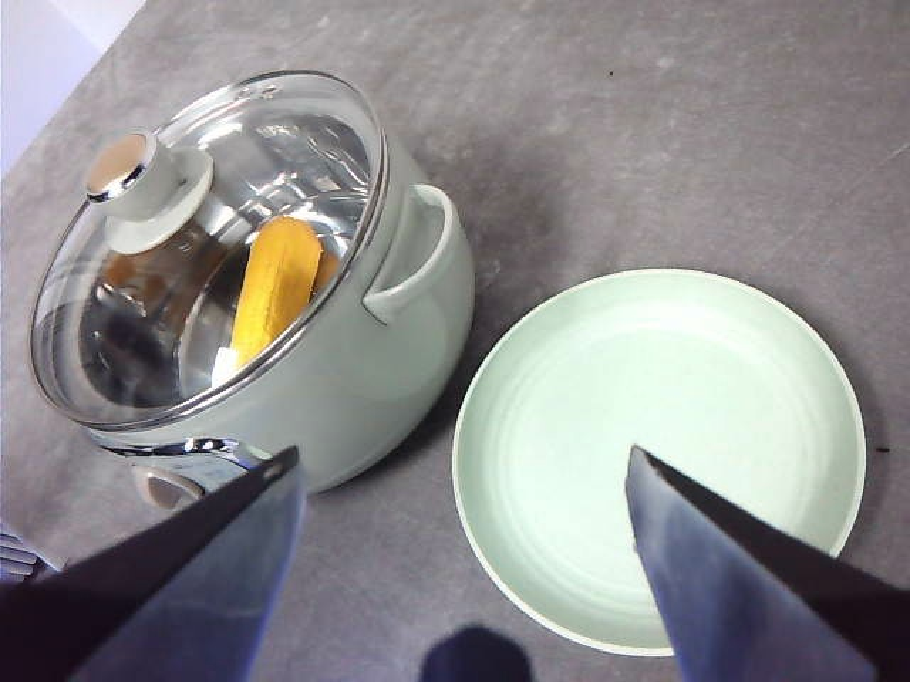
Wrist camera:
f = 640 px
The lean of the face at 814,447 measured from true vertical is 61 degrees.
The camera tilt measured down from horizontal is 51 degrees.
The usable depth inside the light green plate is 22 millimetres.
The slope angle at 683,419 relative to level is 1 degree.
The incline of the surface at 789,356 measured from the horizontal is 42 degrees.
